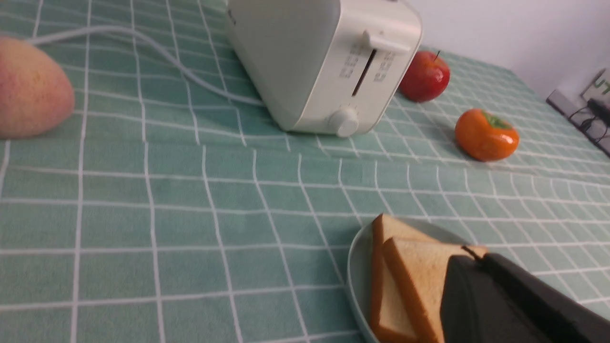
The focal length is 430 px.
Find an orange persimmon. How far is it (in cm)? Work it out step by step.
Location: (486, 135)
Edge pixels: (456, 122), (513, 151)
Span in pixels = sqrt((513 - 456)^2 + (151 - 122)^2) = 64 px
Physical span ≈ 8.4 cm
Depth = focal length * physical span / span in pixels = 430 * 8.4 / 64 = 56.4 cm
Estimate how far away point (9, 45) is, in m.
0.295
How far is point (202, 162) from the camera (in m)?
0.392
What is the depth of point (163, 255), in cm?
30.5
